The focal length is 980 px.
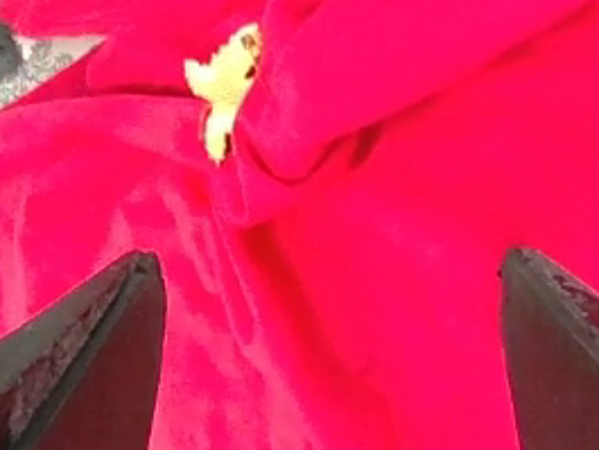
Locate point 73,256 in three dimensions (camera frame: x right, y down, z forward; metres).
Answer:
(-0.086, 0.011, 0.378)

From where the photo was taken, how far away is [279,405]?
0.329 metres

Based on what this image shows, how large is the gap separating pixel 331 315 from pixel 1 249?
0.148 meters

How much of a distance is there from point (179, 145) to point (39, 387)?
23.6 centimetres

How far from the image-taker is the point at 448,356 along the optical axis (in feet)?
1.006

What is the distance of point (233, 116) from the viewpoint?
0.313m

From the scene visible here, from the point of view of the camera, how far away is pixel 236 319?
33.3cm

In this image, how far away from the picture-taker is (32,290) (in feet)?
1.253

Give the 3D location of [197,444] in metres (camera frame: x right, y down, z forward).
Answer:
(-0.035, 0.075, 0.345)

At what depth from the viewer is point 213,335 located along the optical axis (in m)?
0.348

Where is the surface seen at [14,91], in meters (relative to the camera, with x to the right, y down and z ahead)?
(-0.121, -0.057, 0.418)

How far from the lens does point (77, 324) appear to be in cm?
11.3

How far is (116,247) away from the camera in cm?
37.2

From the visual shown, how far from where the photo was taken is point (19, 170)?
395 mm

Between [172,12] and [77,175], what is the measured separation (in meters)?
0.073
